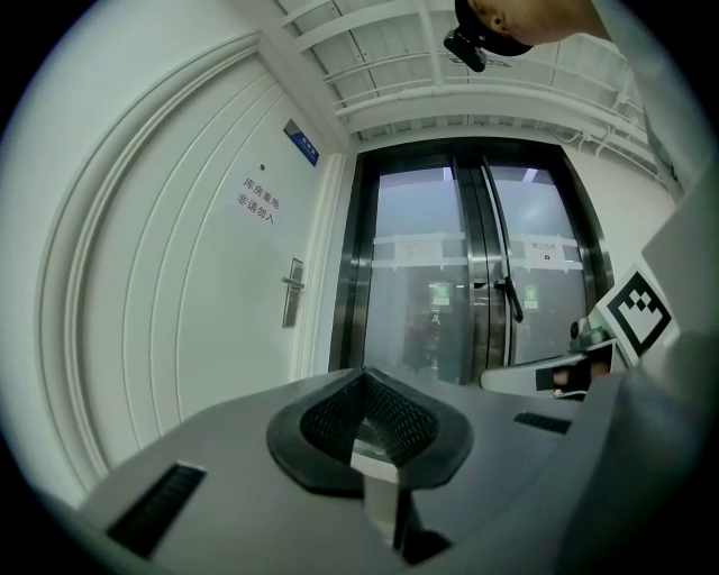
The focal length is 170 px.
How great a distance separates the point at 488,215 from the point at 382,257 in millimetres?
794

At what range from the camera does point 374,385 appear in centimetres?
9.0

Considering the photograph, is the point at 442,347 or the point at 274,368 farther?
the point at 442,347

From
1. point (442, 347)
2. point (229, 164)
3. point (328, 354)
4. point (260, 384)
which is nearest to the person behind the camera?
point (229, 164)

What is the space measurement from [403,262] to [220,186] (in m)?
1.040

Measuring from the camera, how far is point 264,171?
22.94 inches

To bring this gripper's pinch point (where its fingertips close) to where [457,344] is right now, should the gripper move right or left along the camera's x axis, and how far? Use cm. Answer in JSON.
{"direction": "right", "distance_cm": 55.1}

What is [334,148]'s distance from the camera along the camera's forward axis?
0.999 m

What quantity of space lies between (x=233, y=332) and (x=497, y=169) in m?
1.946

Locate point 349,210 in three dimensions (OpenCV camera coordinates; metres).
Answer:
(-0.080, -0.580, 1.231)

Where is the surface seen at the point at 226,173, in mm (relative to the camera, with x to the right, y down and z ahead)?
(-471, -397, 438)

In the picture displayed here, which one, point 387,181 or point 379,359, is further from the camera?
point 387,181

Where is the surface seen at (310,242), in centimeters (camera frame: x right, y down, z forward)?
(-27.0, -24.1, 88.5)

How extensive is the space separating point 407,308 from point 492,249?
65.7 centimetres

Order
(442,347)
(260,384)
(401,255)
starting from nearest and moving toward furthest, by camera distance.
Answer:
(260,384) < (442,347) < (401,255)

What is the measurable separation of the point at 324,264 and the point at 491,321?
1.004 metres

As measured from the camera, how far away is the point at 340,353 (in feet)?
3.327

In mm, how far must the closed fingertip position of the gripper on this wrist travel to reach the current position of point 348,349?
1060

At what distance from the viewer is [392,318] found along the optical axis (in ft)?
3.495

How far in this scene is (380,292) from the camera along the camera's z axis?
3.718 feet

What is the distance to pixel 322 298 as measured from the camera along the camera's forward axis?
0.963 meters

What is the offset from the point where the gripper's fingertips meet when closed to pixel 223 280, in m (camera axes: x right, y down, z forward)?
(-0.471, -0.074, 0.371)

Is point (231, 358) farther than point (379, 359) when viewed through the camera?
No

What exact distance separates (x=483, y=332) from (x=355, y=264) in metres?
0.928

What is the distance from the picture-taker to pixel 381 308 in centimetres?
110.8

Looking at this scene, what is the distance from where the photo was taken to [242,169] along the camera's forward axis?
48.8cm

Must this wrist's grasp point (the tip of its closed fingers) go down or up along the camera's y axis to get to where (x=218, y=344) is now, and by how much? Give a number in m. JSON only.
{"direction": "down", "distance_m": 0.142}
